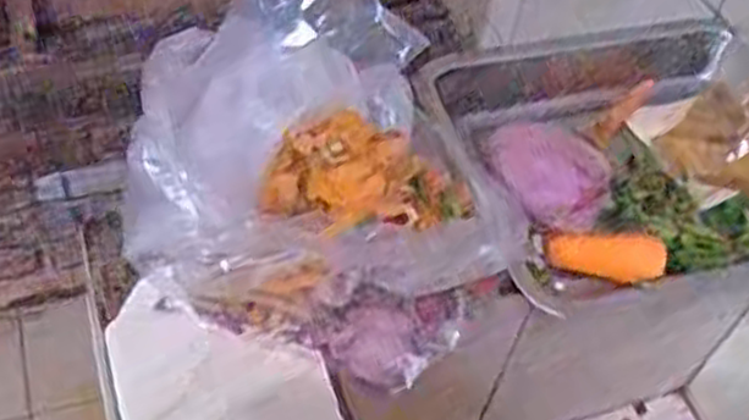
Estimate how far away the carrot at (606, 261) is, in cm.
62.8
